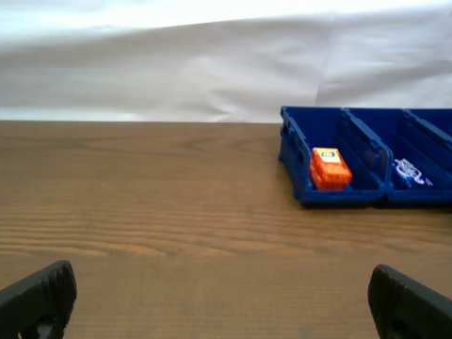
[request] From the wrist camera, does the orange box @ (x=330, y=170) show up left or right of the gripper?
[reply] right
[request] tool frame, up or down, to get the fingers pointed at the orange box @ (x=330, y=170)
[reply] down
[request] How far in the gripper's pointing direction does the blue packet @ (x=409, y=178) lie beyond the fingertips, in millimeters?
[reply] about 289mm
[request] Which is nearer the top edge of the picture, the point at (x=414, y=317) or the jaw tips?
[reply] the jaw tips
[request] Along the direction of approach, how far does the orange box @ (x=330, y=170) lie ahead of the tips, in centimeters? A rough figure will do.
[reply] about 28cm
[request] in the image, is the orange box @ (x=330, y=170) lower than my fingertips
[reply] no
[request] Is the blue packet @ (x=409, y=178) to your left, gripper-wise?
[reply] no
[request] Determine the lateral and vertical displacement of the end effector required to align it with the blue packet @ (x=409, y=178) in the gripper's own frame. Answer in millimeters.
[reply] right by 231mm, then down by 110mm
